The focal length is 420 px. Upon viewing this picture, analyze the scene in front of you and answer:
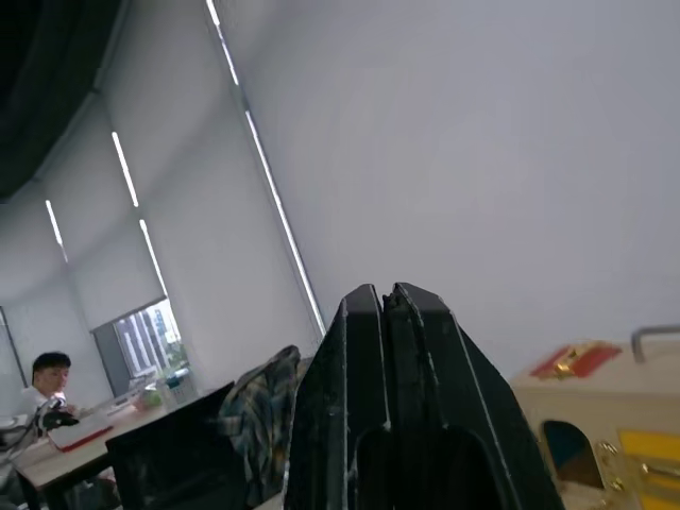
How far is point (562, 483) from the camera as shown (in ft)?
1.270

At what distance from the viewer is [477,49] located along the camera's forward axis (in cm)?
80.4

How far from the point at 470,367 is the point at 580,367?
0.380 metres

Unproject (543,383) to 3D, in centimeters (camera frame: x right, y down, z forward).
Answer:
(19.4, 12.1, 39.5)

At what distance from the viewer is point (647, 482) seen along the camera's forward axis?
0.326 meters

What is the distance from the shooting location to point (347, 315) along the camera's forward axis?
0.078 m

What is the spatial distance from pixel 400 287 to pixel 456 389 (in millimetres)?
29

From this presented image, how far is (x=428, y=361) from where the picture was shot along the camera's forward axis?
0.066 m

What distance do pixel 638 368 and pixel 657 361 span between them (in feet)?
0.048

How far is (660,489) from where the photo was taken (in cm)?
32.0

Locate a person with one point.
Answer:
(48, 377)

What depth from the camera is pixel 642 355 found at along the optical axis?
1.147 feet

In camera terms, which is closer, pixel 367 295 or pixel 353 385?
pixel 353 385

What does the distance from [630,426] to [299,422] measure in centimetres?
37.3

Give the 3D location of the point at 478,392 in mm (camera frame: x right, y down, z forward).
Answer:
(21, 21, 63)

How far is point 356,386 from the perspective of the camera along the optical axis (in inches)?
2.46
